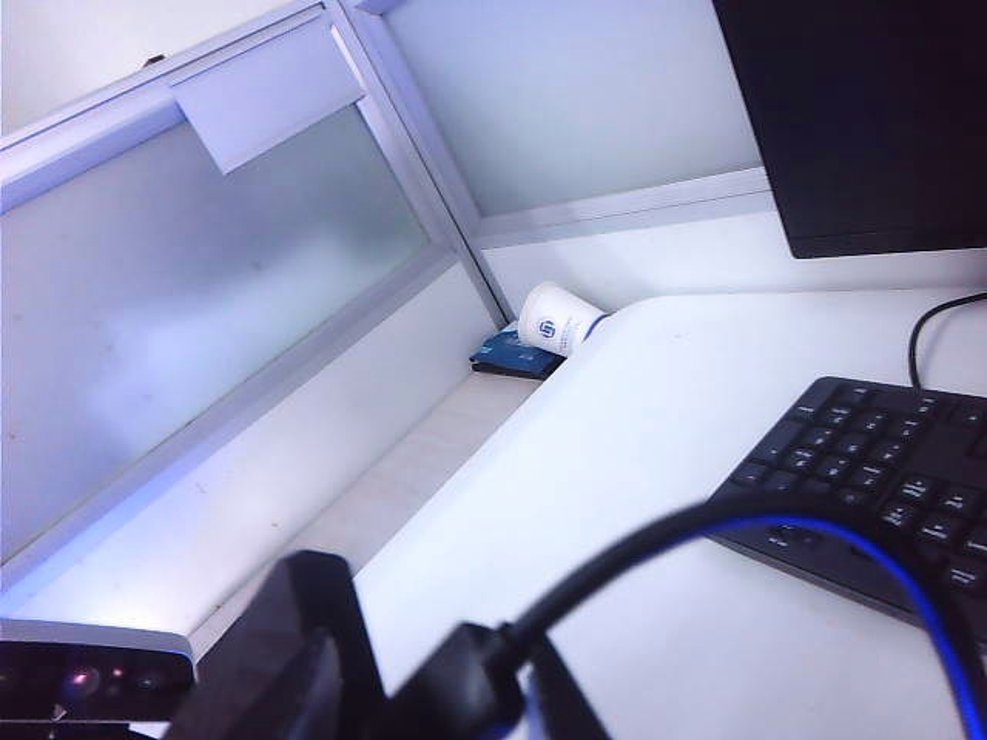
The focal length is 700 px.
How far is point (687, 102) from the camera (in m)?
0.560
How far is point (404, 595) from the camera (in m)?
0.484
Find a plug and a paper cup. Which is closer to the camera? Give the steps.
Plug: at (471, 671), depth ≈ 9.5 cm
Paper cup: at (559, 322), depth ≈ 72.3 cm
Comparison: 9.5 < 72.3
Closer to the camera: plug
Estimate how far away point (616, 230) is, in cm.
68.1
